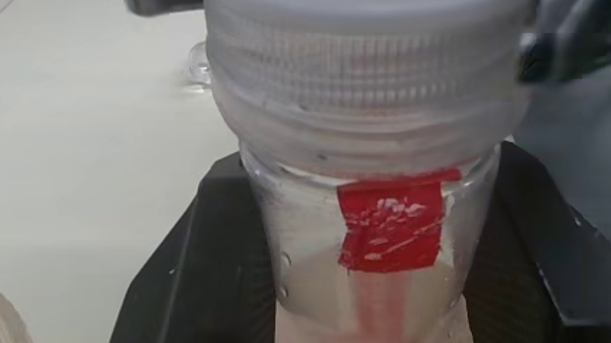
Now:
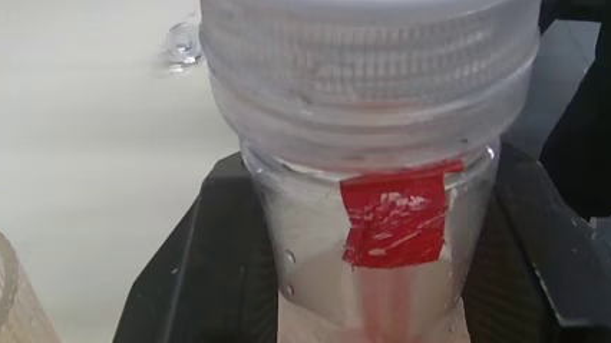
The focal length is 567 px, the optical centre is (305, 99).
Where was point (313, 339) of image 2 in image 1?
moved
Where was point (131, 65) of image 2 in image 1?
[150, 83]
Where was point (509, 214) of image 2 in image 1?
on the gripper
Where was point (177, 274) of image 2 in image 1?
on the gripper
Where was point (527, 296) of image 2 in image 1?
on the gripper
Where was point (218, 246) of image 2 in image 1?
on the gripper
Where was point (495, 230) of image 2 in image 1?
on the gripper
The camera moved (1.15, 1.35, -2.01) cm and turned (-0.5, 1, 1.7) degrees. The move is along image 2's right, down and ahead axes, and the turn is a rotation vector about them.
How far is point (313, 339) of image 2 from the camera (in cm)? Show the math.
Same point in image 1: it moved, so can't triangulate
Estimated depth ≈ 8.1 cm
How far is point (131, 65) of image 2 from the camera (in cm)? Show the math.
Same point in image 1: (150, 83)
Lens distortion: small
Corrected for the turn = (150, 83) rotated by (0.5, -1, -1.7) degrees = (139, 83)
Parallax in y = 83 - 65 = 18 px
Pixels from centre = 83 - 99 = -16 px
Depth = (focal length × move down - pixels from centre × move ahead) / parallax = (567 × 1.35 - (-16) × (-2.01)) / 18 = (765.45 - 32.16) / 18 = 733.29 / 18 = 40.7 cm
